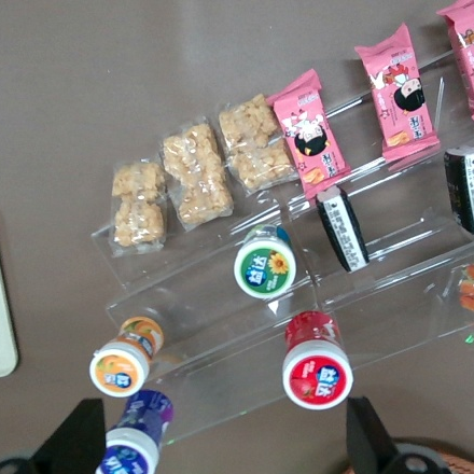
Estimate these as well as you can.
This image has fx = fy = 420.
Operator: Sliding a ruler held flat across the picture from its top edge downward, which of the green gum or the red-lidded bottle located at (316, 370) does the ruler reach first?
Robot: The green gum
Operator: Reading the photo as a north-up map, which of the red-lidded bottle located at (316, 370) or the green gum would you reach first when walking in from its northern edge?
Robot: The green gum
